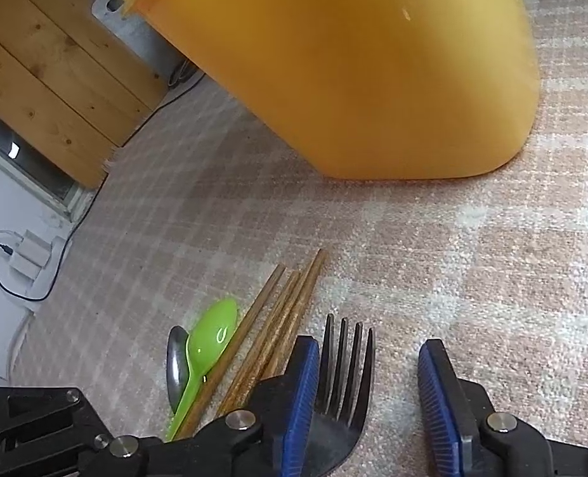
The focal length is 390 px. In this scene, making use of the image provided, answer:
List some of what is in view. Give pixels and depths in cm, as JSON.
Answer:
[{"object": "fork", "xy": [342, 387], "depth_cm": 13.3}, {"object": "yellow bin", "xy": [352, 20], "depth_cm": 9.8}]

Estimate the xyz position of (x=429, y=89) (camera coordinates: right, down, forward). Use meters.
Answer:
(0.042, -0.049, 0.114)

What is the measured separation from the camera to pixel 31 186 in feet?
1.828

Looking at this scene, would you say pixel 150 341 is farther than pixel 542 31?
Yes

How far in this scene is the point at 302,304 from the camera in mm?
172

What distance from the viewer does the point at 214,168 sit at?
31.3cm

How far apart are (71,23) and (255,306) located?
652mm

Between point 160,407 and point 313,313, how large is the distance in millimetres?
116

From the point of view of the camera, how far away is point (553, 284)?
0.105 metres

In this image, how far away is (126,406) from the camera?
22.7 centimetres

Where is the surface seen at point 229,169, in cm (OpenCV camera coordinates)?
(-5.0, -5.2, 29.3)

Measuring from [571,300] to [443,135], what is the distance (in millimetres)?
74

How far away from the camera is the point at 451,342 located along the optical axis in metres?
0.120

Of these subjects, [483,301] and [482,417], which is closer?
[482,417]

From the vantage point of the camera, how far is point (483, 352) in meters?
0.110

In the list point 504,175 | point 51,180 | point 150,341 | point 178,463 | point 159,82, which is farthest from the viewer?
point 159,82

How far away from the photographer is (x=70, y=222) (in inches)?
23.73

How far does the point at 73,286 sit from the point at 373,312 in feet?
1.389
